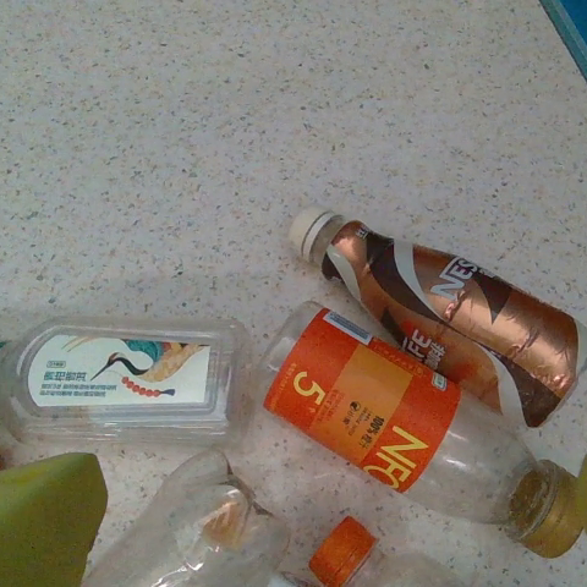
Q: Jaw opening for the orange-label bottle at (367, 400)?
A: 7.4 cm.
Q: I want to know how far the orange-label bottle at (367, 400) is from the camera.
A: 20.6 cm.
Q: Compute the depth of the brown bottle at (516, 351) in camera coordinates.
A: 21.5 cm.
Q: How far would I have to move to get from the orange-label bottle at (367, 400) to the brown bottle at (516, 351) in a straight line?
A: 7.1 cm.
